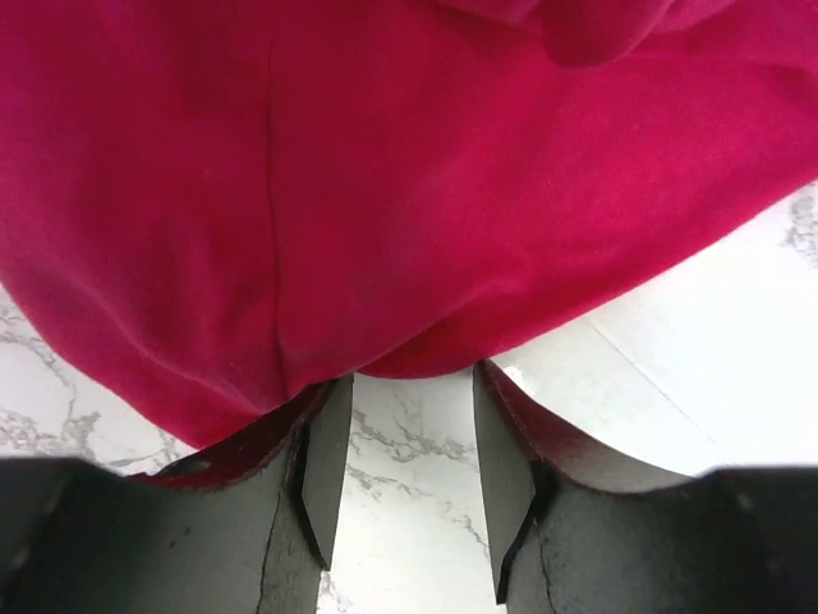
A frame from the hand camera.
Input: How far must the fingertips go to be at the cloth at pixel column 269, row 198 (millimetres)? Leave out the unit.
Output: 63
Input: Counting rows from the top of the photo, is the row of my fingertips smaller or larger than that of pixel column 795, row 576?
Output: smaller
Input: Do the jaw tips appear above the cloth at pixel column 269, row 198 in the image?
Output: no
